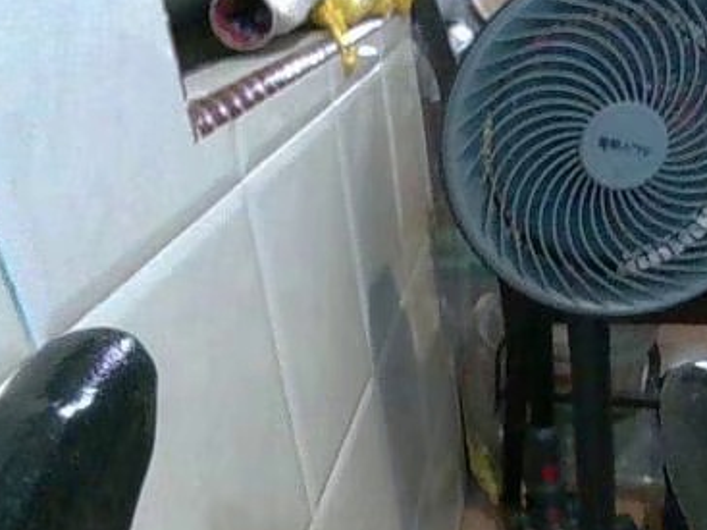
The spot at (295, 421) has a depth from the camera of 49cm.
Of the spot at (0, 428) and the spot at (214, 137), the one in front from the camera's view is the spot at (0, 428).
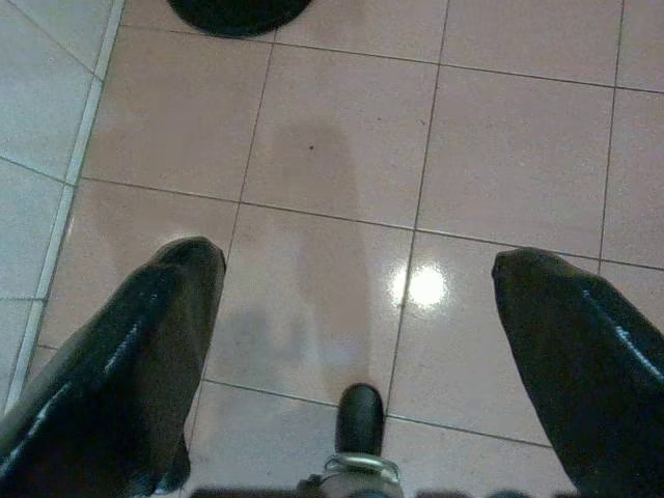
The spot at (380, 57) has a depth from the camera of 71cm.
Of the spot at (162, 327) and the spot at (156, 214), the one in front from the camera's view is the spot at (162, 327).
